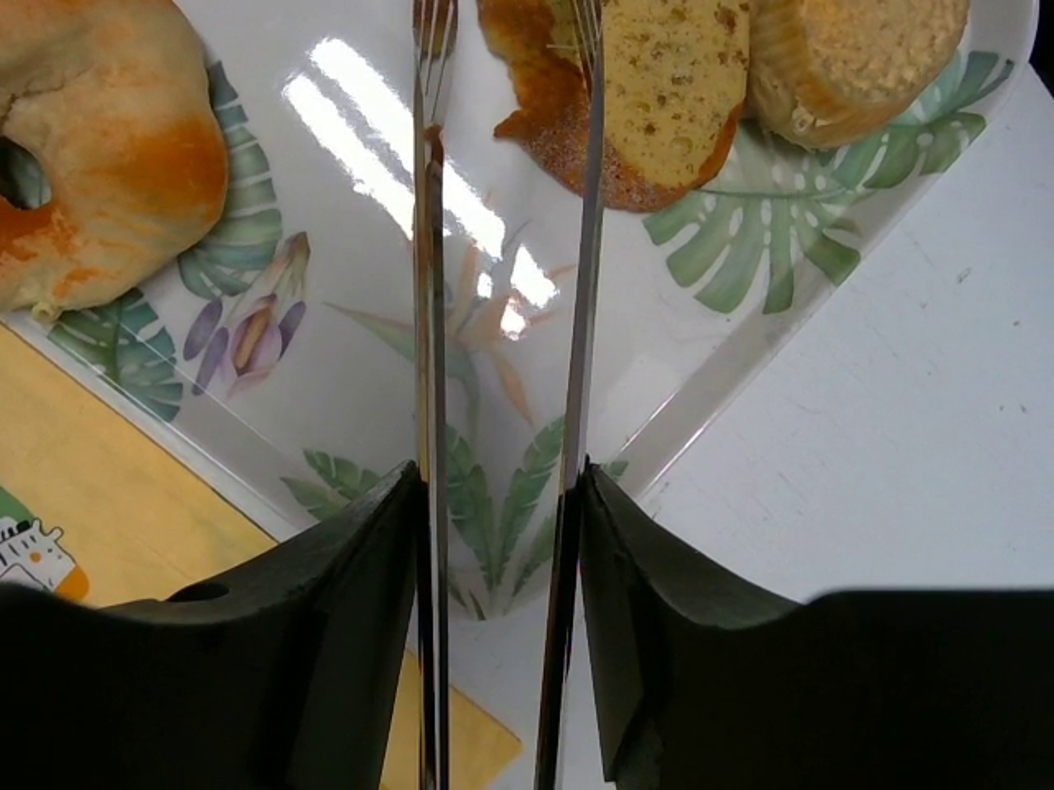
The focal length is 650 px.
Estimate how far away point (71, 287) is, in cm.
18.1
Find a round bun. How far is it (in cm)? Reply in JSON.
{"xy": [91, 148], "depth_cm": 16.4}
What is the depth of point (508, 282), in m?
0.22
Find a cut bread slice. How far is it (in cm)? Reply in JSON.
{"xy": [667, 83], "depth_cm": 18.6}
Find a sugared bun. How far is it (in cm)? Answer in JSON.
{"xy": [857, 58], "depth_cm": 18.1}
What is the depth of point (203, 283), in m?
0.21
